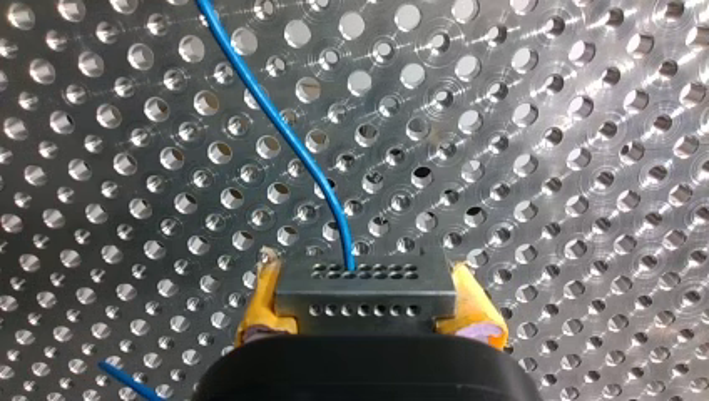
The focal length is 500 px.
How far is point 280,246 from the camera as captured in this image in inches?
8.68

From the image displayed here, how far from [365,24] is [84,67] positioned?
0.355ft

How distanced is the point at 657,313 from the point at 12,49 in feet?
0.942

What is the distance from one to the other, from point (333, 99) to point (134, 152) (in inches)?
3.34

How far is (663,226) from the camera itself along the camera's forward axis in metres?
0.207

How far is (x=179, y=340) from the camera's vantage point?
244 millimetres

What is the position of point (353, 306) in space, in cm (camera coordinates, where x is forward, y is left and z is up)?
(12.4, 0.1, -2.3)

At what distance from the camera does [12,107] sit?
0.201 meters

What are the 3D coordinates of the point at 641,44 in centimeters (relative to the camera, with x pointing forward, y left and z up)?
(17.9, -10.1, 6.0)

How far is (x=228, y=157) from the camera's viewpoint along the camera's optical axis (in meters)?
0.205

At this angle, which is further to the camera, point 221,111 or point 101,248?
point 101,248

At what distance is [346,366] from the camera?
8.4 centimetres

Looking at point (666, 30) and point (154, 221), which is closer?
point (666, 30)

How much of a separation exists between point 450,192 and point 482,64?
5.3 cm

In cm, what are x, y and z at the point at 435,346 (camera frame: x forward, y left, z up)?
(8.7, -1.4, -2.3)

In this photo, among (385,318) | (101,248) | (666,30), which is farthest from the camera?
(101,248)

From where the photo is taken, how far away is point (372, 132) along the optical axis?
0.649 feet

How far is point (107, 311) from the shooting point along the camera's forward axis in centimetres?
24.1

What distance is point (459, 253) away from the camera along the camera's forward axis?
0.713ft

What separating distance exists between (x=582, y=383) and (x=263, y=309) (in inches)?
7.28

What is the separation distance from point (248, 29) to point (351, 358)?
0.140 metres

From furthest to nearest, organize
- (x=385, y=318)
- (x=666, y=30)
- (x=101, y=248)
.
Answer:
(x=101, y=248)
(x=666, y=30)
(x=385, y=318)

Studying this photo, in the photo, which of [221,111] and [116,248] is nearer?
[221,111]
